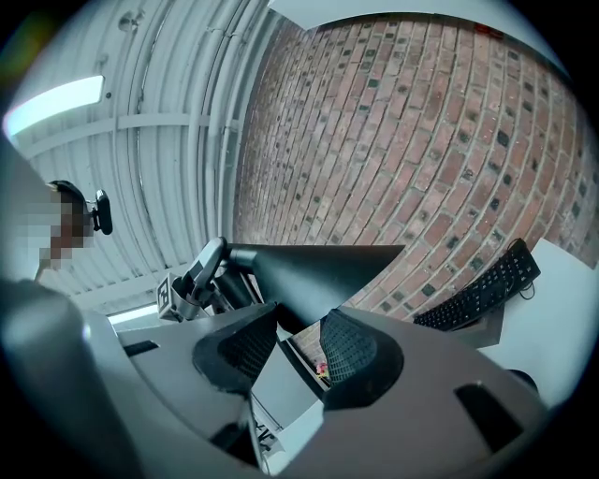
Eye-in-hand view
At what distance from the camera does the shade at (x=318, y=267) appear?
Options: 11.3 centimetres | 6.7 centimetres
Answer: 11.3 centimetres
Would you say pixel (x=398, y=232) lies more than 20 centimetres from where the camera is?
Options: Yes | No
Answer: Yes
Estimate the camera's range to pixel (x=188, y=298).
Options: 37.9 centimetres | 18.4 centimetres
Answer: 18.4 centimetres
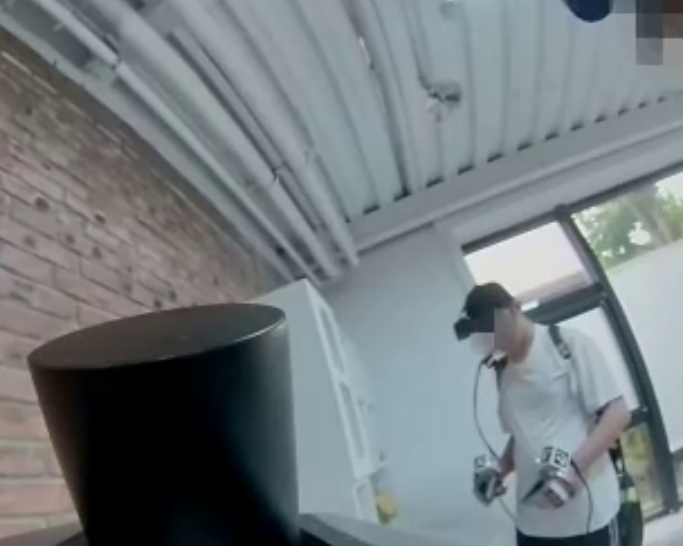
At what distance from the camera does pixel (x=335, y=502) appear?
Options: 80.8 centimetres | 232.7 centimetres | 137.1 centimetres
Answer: 80.8 centimetres
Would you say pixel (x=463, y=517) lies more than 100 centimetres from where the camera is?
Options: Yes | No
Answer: Yes
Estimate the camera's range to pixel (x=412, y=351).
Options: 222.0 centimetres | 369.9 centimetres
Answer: 222.0 centimetres
